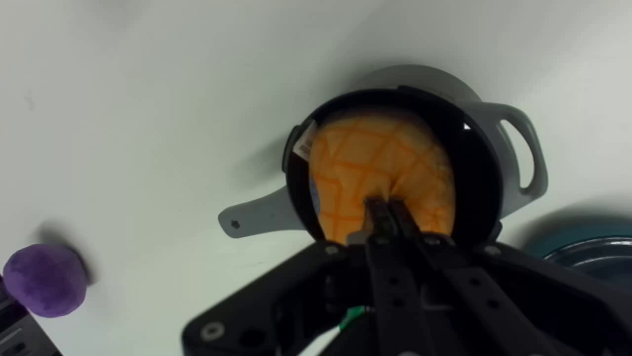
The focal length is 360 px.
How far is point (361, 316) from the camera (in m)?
0.095
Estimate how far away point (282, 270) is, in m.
0.110
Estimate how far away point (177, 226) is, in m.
0.353
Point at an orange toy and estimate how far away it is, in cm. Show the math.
Position in the image: (378, 156)
Edges: (313, 179), (451, 167)
Apparent size = sqrt((451 - 313)^2 + (179 - 167)^2) = 139 px
Real size: about 6.7 cm
Depth = focal length * real size / apparent size = 360 * 6.7 / 139 = 17.4 cm
